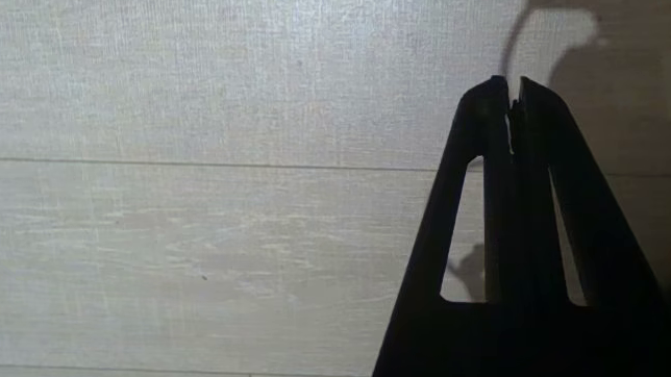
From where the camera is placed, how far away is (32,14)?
52.5 cm

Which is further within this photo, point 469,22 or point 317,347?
point 317,347

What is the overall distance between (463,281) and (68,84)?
0.339m

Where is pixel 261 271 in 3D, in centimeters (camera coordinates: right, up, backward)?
(-5.7, -6.6, -58.2)

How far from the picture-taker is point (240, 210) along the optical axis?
56.2 cm

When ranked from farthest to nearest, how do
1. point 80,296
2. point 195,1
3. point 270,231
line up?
point 80,296 > point 270,231 > point 195,1

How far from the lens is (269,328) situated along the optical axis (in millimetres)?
604

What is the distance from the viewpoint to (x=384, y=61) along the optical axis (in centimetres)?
49.1

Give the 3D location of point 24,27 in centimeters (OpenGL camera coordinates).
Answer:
(-22.3, 11.9, -53.1)

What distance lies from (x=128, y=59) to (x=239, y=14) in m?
0.092

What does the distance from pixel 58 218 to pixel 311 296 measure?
0.212 metres

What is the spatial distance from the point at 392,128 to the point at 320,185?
75 mm

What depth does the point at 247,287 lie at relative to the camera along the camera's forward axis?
590 mm

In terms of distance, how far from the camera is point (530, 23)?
46.0cm

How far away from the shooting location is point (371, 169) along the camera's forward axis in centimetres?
52.7

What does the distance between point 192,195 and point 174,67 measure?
103 mm

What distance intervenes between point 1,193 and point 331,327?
28.6 cm

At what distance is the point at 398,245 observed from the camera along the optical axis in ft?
1.795

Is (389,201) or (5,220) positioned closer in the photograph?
(389,201)

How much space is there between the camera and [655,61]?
1.491 feet

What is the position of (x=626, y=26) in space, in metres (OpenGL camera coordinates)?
(0.207, 0.115, -0.448)

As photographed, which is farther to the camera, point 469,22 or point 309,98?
point 309,98

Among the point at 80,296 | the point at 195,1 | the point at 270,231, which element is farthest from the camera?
the point at 80,296
